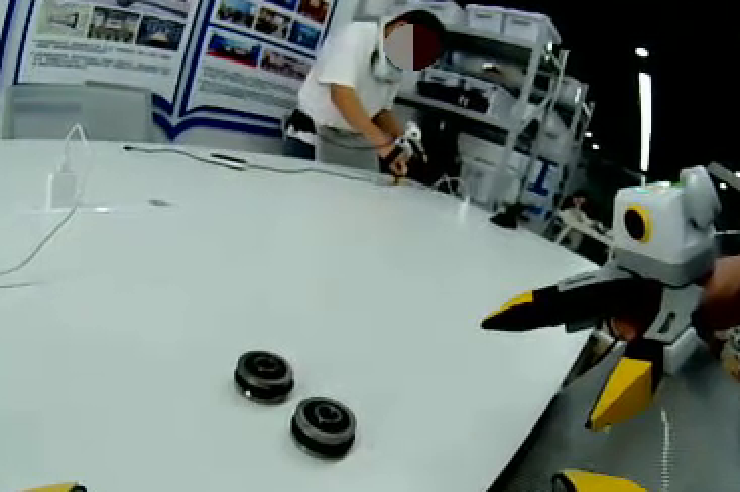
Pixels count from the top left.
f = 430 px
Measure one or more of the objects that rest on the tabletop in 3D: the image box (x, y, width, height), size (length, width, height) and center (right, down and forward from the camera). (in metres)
- black round roller: [290, 397, 67, 61]; [0.041, 0.035, 0.021]; [-0.030, 0.121, 0.259] m

